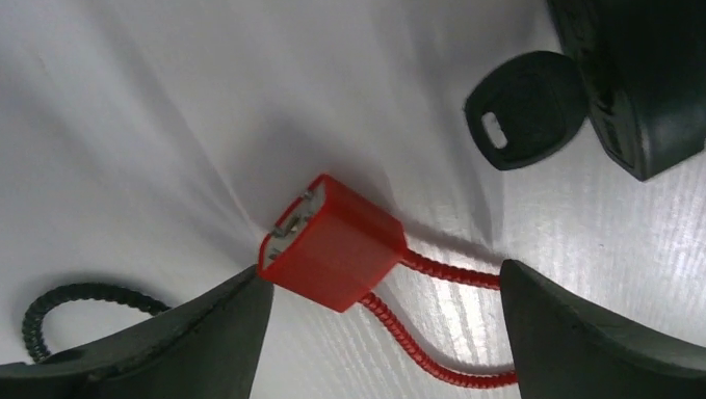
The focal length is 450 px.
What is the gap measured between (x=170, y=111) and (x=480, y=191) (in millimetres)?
91

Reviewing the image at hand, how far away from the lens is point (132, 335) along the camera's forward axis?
0.09 metres

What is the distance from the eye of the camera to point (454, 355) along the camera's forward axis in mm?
186

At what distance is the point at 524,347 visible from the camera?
0.12 m

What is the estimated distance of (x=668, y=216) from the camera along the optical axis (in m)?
0.15

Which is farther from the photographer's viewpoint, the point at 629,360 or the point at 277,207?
the point at 277,207

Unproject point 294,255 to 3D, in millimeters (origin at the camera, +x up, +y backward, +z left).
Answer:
(-15, -125, 16)

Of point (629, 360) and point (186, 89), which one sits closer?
point (629, 360)

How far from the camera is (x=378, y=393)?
200 millimetres

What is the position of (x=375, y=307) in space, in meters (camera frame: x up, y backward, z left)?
(-0.038, -0.155, -0.008)

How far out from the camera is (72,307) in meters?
0.16

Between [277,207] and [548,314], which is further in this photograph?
[277,207]

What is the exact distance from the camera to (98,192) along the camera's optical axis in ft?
0.43

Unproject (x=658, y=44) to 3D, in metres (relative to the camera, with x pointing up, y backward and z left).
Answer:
(0.032, -0.086, -0.062)

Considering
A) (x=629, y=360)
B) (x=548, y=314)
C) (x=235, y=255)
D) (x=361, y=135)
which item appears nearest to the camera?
(x=629, y=360)

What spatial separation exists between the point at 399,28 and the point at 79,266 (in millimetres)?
122

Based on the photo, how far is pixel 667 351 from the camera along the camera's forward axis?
0.232 ft

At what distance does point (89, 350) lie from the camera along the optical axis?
80 mm

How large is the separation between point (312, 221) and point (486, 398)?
0.15 meters

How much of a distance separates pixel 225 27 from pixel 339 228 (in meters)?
0.06

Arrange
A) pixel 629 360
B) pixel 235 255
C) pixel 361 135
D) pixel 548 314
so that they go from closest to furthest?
pixel 629 360, pixel 548 314, pixel 361 135, pixel 235 255

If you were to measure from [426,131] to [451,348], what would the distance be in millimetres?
103
